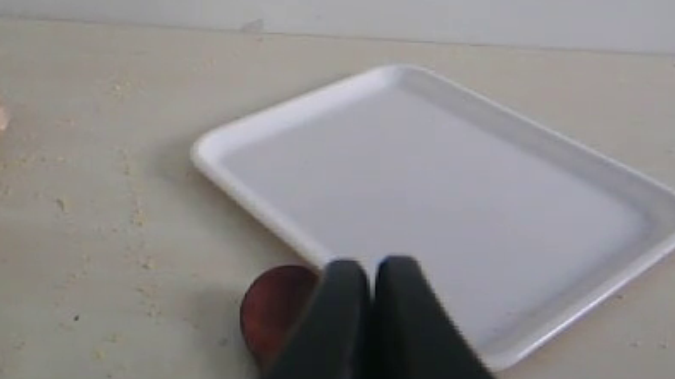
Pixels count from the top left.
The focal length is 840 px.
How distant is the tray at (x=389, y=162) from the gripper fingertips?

My estimate: 411mm.

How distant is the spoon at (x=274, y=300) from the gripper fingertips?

My estimate: 283mm.

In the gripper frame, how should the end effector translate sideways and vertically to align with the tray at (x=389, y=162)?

It's 13mm right and 154mm down in the gripper's frame.

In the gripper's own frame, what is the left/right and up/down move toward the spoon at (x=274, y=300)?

Go 44mm left and 155mm down.

